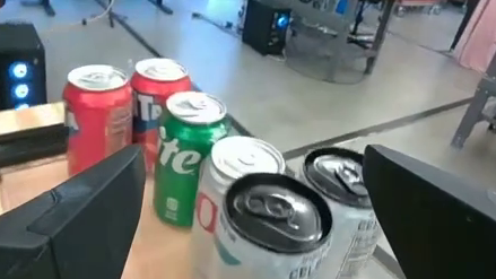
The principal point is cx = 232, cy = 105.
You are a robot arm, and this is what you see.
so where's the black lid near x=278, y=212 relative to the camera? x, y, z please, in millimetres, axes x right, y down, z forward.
(24, 54, 175)
